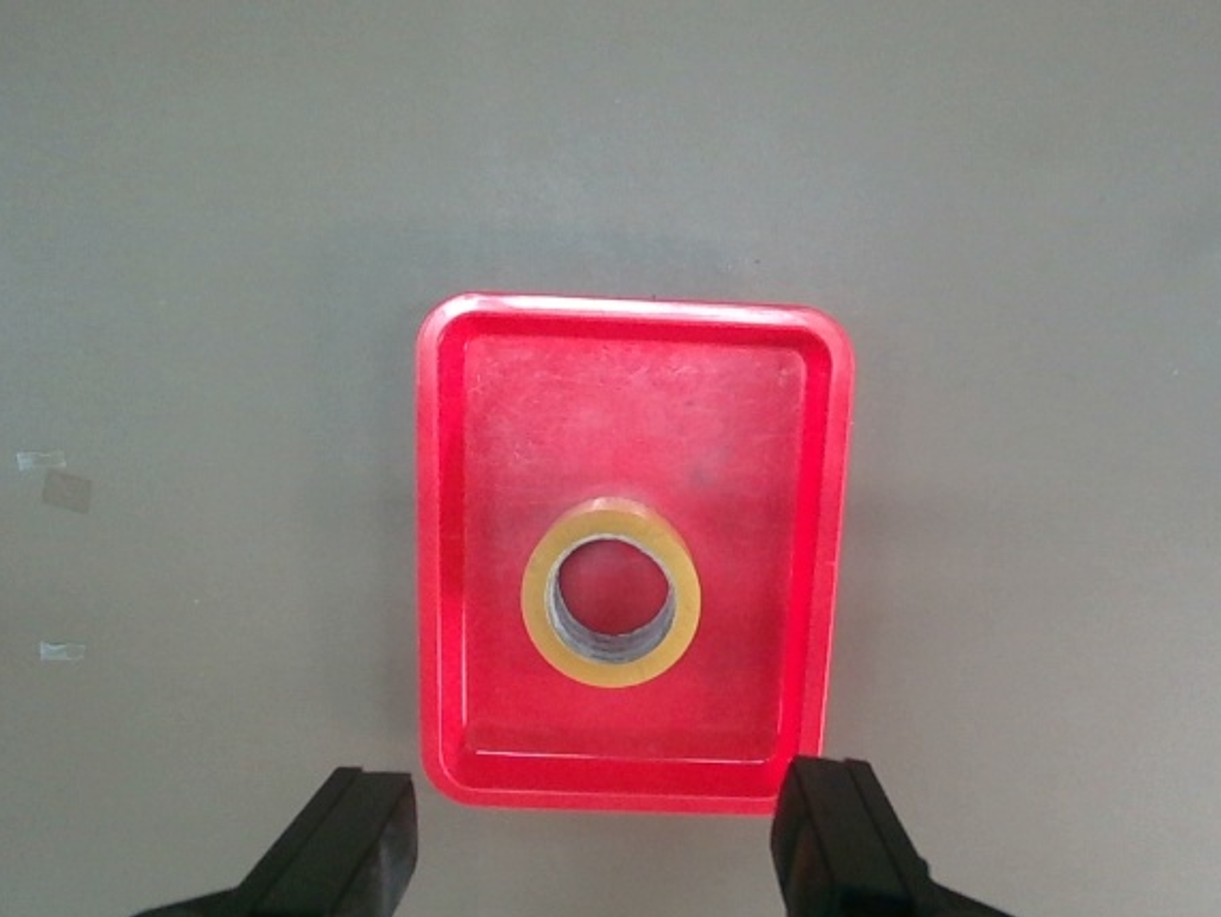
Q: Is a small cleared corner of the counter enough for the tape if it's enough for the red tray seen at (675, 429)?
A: Yes
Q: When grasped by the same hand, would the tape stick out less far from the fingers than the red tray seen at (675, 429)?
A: Yes
